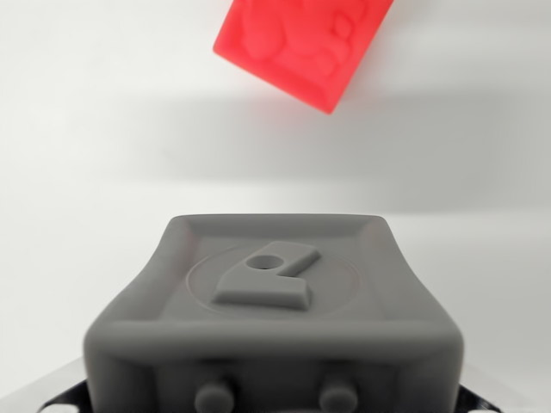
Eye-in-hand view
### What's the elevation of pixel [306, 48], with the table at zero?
Its height is 0.052 meters.

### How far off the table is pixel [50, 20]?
It's 0.000 meters up.

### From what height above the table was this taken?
The camera is at 0.235 meters.

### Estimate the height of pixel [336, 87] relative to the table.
It's 0.051 meters up.

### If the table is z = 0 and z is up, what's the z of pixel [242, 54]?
Its height is 0.052 meters.

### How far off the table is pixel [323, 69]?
Its height is 0.051 meters.

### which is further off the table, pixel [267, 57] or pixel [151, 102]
It's pixel [267, 57].

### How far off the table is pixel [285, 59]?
It's 0.051 meters up.

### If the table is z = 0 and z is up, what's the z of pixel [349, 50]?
Its height is 0.052 meters.

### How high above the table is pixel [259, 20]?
Its height is 0.052 meters.

